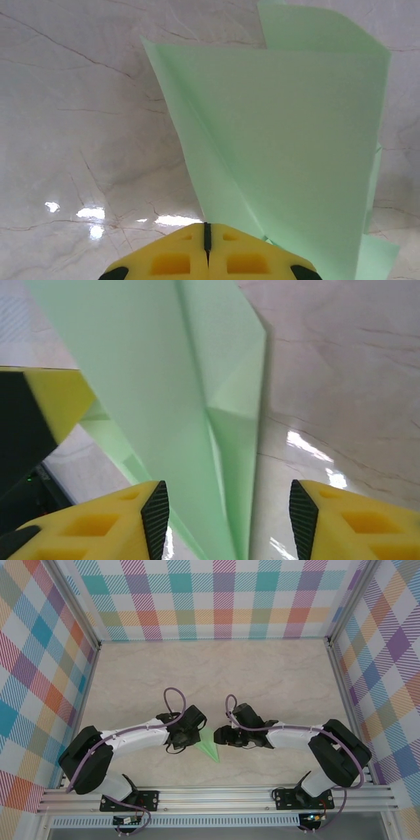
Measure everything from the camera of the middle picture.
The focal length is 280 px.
Question: What vertical jog, in the tool frame, puts the fingertips in line with the paper plane located at <163, 358>? I need it in millimetres. Answer in JSON. Positive means down.
Answer: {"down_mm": -22}

Question: L/R offset to the paper plane located at <163, 358> from the tips? I need it in millimetres. Answer in JSON. Positive means left.
Answer: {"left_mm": 33}

Question: I need the approach-axis distance from the fingertips to the paper plane located at <163, 358>. I need it in millimetres. Answer in JSON.
Answer: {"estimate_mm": 68}

